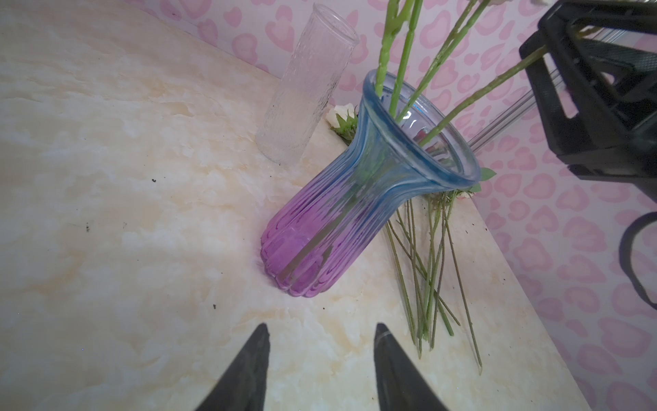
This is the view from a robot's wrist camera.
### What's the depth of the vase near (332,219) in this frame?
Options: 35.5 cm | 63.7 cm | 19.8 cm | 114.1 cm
19.8 cm

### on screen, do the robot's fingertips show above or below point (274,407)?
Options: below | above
above

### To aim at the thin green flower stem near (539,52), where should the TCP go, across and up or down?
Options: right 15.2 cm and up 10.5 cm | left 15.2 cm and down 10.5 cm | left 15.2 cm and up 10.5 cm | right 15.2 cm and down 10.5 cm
right 15.2 cm and up 10.5 cm

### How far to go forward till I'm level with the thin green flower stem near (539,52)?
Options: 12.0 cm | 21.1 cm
12.0 cm

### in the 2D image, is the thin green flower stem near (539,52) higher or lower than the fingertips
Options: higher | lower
higher

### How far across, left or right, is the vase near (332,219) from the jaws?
Right 1.3 cm.

